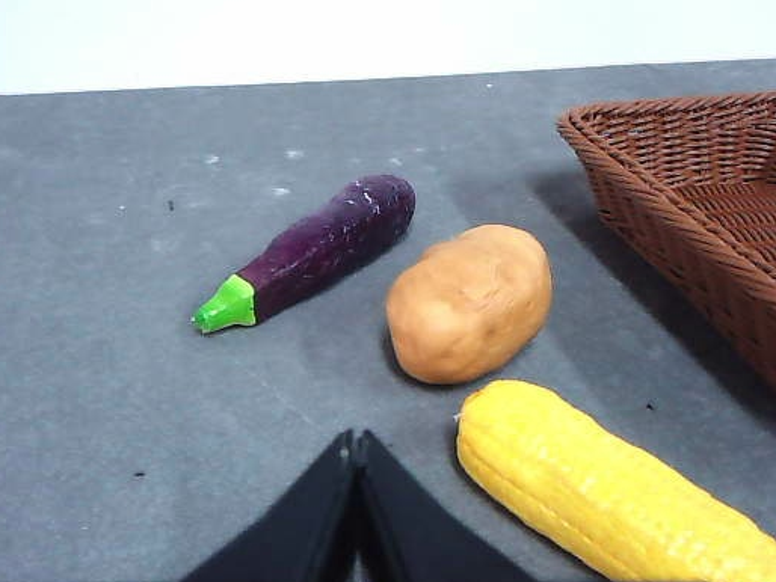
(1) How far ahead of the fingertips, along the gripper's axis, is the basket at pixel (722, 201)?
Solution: 34.2 centimetres.
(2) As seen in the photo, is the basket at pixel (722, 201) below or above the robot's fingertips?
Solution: Above.
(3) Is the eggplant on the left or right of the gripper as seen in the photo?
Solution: Left.
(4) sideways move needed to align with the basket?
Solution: Right 24.4 centimetres.
